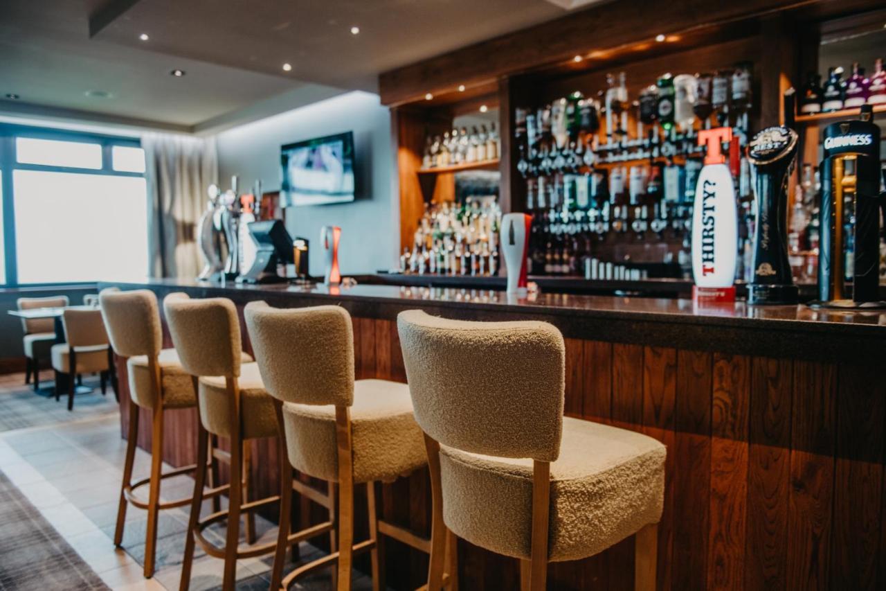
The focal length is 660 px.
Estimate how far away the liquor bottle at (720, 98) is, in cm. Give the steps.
Edges: (721, 71), (721, 126)
True size ≈ 30.8 cm
Size in pixels = 126 − 71 = 55 px
Depth = focal length × true size ÷ size in pixels = 660 × 30.8 ÷ 55 = 369.6 cm
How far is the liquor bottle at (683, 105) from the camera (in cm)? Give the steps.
Edges: (684, 74), (686, 130)
True size ≈ 32.9 cm
Size in pixels = √((686 − 684)² + (130 − 74)²) = 56 px
Depth = focal length × true size ÷ size in pixels = 660 × 32.9 ÷ 56 = 387.8 cm
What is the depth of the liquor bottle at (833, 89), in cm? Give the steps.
Edges: (835, 67), (832, 111)
True size ≈ 23.2 cm
Size in pixels = √((835 − 832)² + (111 − 67)²) = 44 px
Depth = focal length × true size ÷ size in pixels = 660 × 23.2 ÷ 44 = 348.0 cm
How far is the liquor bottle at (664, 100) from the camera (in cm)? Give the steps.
Edges: (665, 74), (665, 125)
True size ≈ 31.0 cm
Size in pixels = 125 − 74 = 51 px
Depth = focal length × true size ÷ size in pixels = 660 × 31.0 ÷ 51 = 401.2 cm
